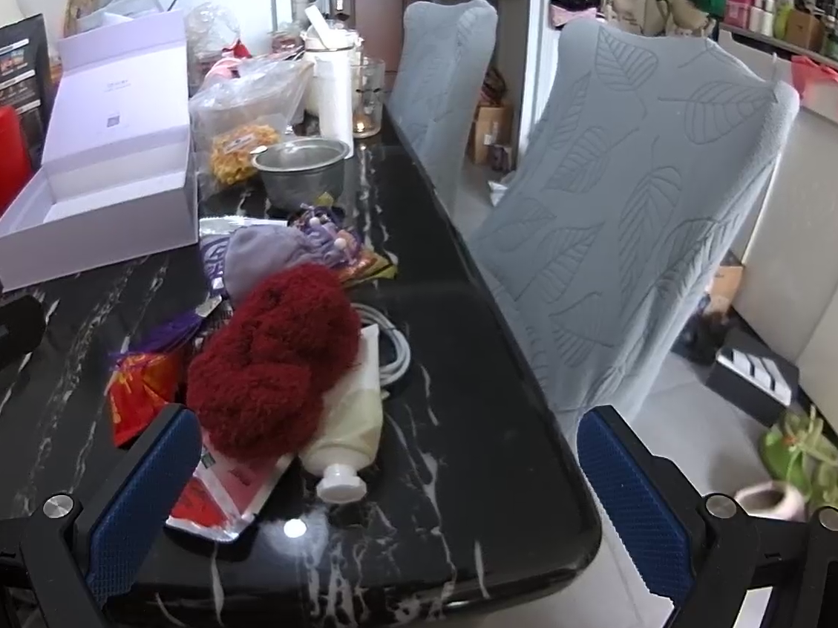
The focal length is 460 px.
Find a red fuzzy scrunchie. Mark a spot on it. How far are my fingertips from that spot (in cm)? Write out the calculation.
Where the fingertips would meet: at (393, 398), depth ~ 12.9 cm
Red fuzzy scrunchie: at (265, 370), depth ~ 20.0 cm
Forward = object depth - fingertip depth = 20.0 - 12.9 = 7.1 cm
Right of the fingertips ~ -5.7 cm
Down from the fingertips ~ 0.8 cm
Distance = sqrt(forward**2 + right**2 + down**2) = sqrt(7.1**2 + (-5.7)**2 + 0.8**2) = 9.1 cm
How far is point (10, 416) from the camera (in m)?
0.222
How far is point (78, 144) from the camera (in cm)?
49.5
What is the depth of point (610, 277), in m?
0.483
